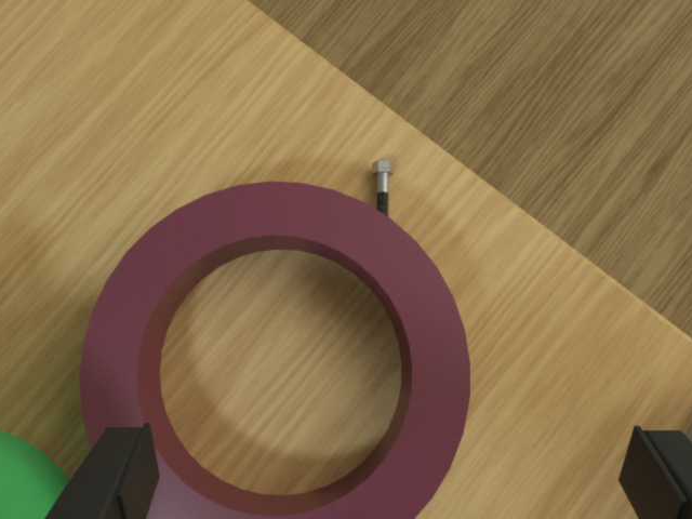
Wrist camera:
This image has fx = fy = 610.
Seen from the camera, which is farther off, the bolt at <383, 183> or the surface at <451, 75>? The surface at <451, 75> is more distant.
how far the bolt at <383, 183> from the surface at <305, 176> That's roughly 0.026 m.
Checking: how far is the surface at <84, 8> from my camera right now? Estimated at 0.206 m.
